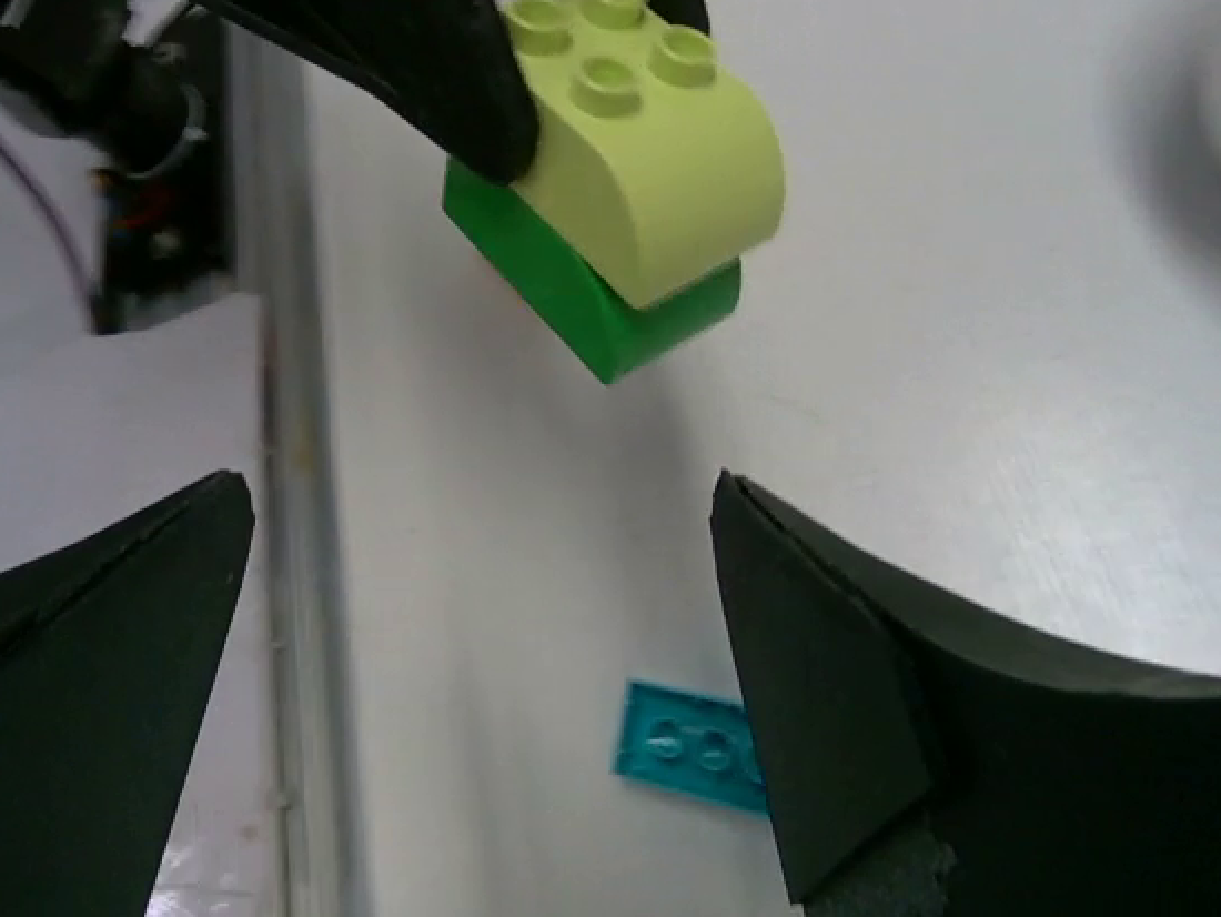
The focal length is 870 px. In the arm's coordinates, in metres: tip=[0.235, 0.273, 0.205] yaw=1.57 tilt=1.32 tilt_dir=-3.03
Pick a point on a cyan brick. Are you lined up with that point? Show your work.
Cyan brick: at (695, 744)
Spot straight below the gripper: (716, 641)
Gap right in the image ~ -0.006 m
Gap up in the image ~ -0.035 m
Image right, in the arm's axes = (cos(yaw), sin(yaw)) = (cos(1.57), sin(1.57)) = (0.001, 1.000)
Image up, in the arm's axes = (-sin(yaw), cos(yaw)) = (-1.000, 0.001)
Move = gap right * image right + gap up * image up = -0.006 * (0.001, 1.000) + (-0.035) * (-1.000, 0.001) = (0.035, -0.006) m
Target = tip + move = (0.235, 0.273) + (0.035, -0.006) = (0.270, 0.267) m
Distance to move = sqrt(0.035**2 + (-0.006)**2) = 0.036 m
Lined up (within 0.02 m)? 0.036 >= 0.02, so no
